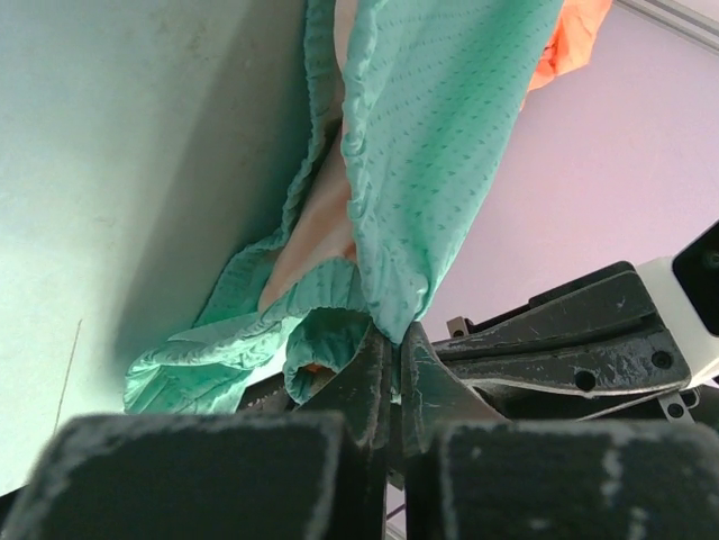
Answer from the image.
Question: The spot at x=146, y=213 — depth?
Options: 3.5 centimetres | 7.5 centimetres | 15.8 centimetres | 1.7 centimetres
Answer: 15.8 centimetres

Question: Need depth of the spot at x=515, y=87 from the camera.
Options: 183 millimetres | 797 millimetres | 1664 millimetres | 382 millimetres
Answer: 183 millimetres

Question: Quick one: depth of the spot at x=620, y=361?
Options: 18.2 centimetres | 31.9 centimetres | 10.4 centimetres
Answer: 18.2 centimetres

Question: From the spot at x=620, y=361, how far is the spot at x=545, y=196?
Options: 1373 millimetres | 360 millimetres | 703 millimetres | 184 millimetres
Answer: 703 millimetres

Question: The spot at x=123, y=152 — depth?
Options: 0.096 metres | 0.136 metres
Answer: 0.136 metres

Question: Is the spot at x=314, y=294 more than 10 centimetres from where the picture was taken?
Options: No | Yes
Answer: Yes

